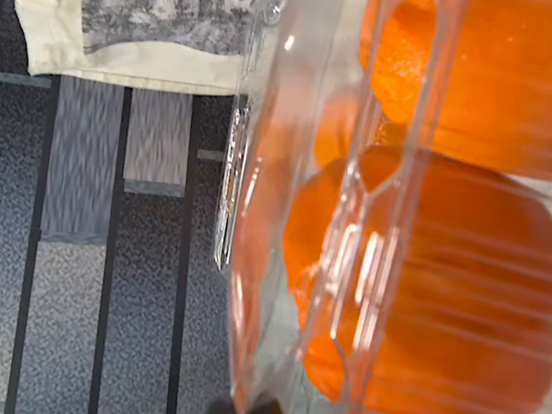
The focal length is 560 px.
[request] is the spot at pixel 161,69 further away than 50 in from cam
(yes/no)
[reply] no
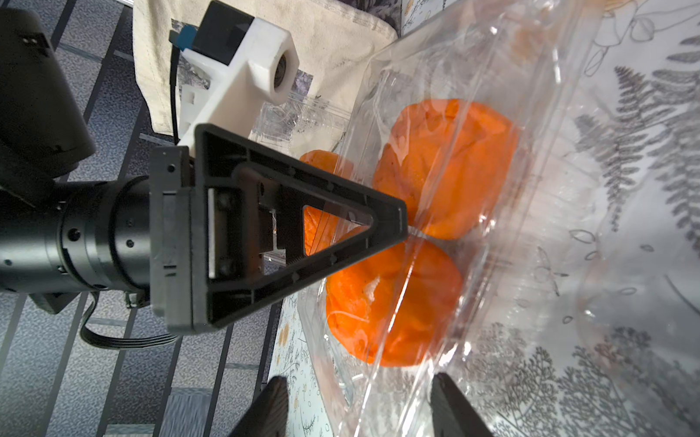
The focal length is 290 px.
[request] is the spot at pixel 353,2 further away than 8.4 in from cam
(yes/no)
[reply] yes
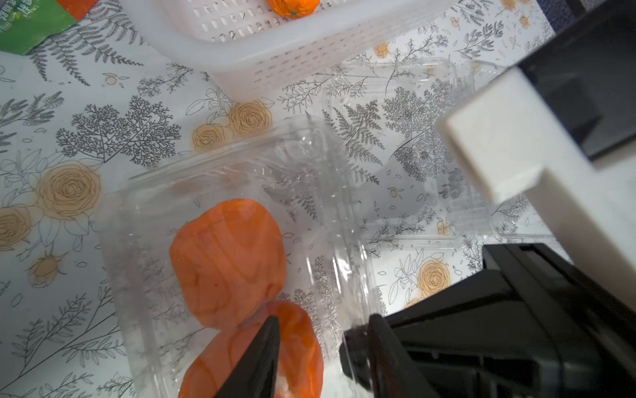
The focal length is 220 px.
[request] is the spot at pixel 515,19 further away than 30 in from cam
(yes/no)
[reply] no
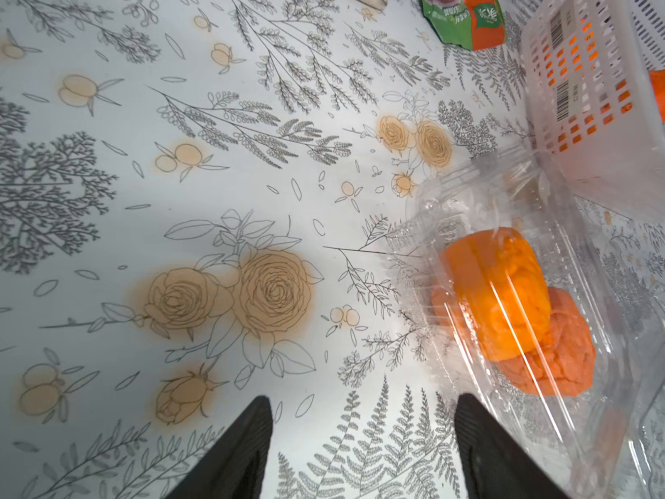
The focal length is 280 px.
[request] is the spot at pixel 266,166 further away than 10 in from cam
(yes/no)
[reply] no
